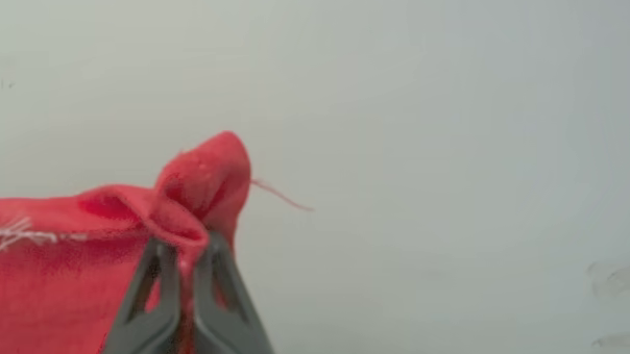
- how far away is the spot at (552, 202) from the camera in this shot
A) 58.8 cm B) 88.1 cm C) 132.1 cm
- A)
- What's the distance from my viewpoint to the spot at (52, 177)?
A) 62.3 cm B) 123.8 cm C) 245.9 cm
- A)
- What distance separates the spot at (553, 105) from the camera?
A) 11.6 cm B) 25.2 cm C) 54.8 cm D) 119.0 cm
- C)
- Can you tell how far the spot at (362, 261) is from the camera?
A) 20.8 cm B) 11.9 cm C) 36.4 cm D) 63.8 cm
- D)
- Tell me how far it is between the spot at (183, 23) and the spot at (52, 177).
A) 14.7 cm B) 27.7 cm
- B)
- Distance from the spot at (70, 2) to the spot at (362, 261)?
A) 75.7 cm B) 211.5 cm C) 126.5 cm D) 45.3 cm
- D)
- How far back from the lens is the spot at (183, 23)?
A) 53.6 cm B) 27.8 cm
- A)
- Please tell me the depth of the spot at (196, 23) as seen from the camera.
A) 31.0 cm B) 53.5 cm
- B)
